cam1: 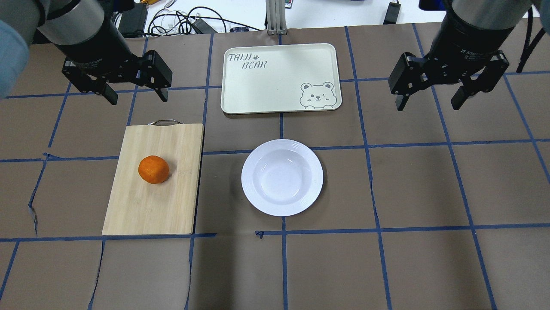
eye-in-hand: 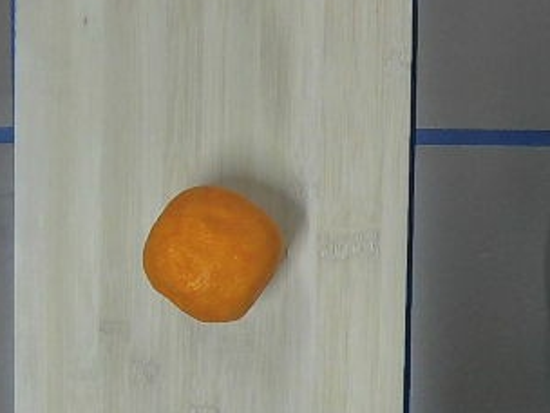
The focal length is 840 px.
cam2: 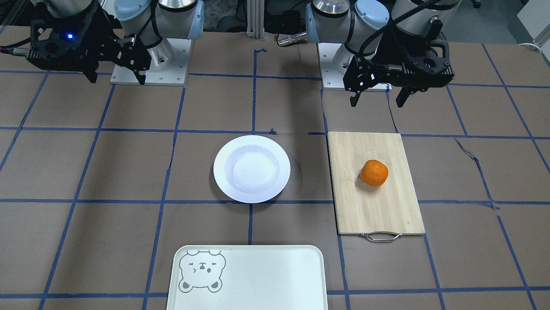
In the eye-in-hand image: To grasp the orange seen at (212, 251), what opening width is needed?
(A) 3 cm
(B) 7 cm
(B)
